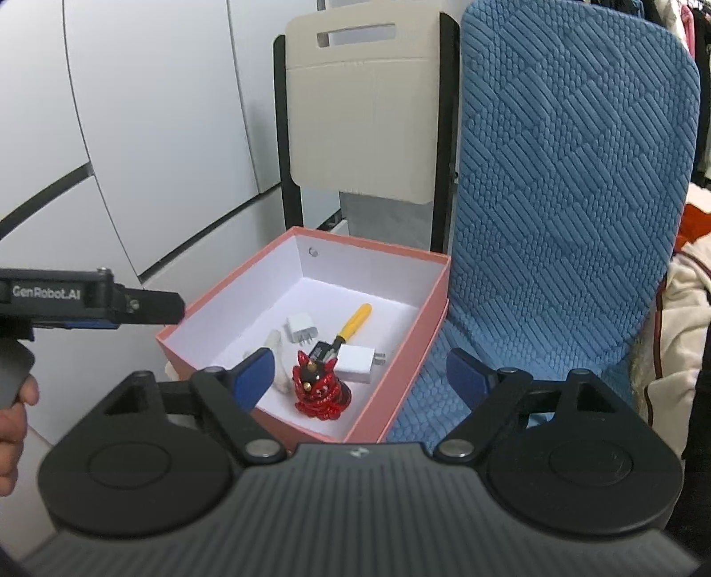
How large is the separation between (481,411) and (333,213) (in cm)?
105.2

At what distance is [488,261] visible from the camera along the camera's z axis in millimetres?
479

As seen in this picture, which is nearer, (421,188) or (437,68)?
(437,68)

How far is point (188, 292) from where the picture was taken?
63.8 cm

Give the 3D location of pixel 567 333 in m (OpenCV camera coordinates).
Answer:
(0.338, 0.100, 0.452)

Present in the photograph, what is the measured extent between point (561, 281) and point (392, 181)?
0.316 metres

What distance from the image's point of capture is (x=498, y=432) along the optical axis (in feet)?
0.201

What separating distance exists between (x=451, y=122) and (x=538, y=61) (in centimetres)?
16.0

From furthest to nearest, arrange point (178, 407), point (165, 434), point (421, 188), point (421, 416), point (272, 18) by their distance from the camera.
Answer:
point (272, 18)
point (421, 188)
point (421, 416)
point (178, 407)
point (165, 434)

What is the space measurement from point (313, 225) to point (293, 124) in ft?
1.470

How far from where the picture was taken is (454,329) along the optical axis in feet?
1.735

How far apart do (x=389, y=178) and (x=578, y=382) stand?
493 millimetres

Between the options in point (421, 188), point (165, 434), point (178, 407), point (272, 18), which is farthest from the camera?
point (272, 18)

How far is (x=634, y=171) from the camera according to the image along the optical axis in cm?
31.0

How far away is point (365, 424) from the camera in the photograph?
0.984 feet

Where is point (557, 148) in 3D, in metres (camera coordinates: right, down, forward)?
(0.262, -0.163, 0.358)

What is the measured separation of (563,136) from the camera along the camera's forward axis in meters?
0.346

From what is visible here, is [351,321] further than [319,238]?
No

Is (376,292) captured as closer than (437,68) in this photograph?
No

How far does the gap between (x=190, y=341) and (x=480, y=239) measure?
46.5 cm

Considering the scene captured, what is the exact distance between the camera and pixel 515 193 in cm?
41.5

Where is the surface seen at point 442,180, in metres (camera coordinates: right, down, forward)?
(0.127, -0.138, 0.475)

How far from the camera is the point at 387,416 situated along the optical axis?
35.9 cm
